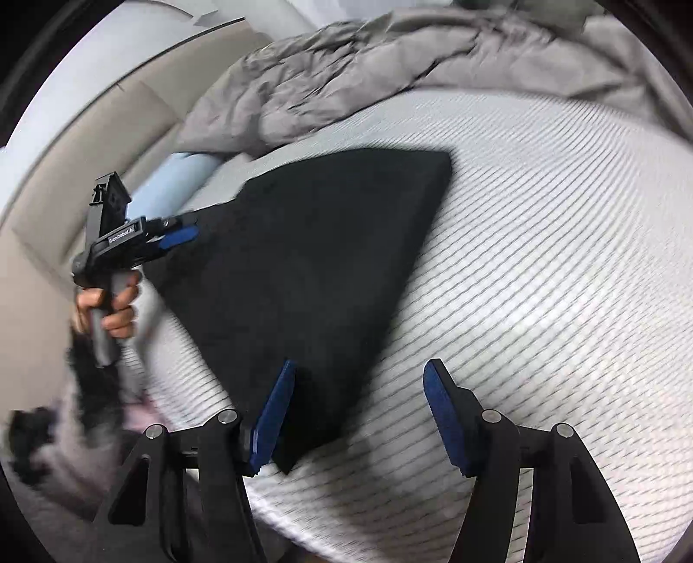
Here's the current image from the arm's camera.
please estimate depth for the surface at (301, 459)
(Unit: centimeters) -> 13.5
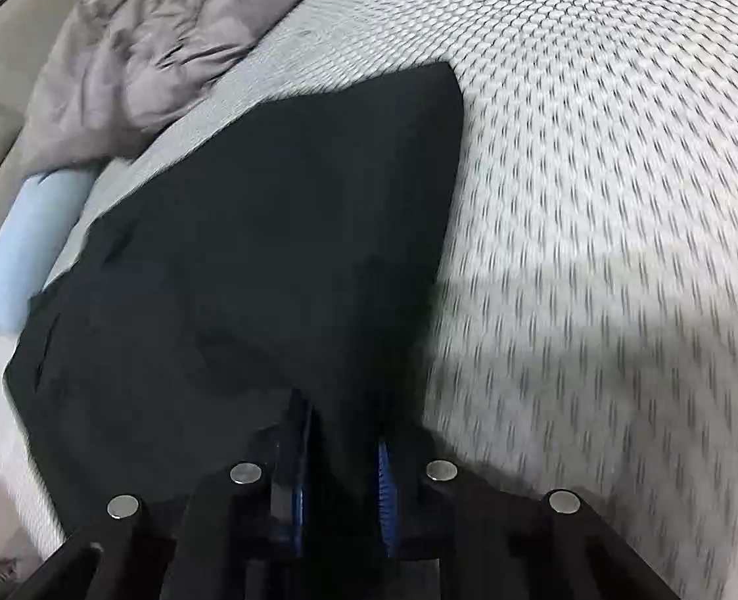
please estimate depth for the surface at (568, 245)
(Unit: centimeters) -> 10.0
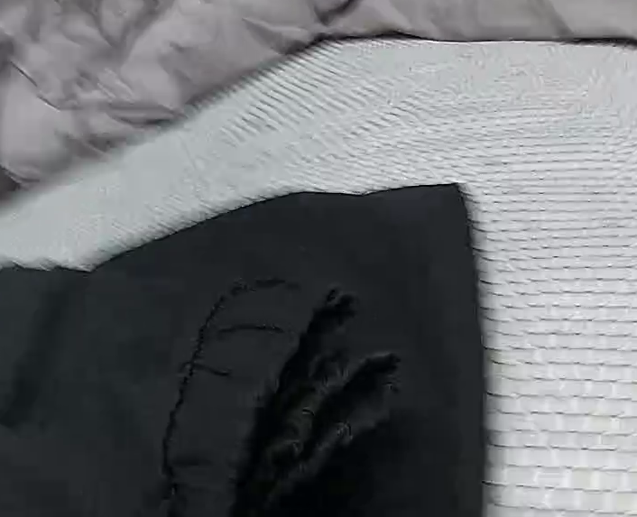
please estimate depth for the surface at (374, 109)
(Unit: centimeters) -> 40.5
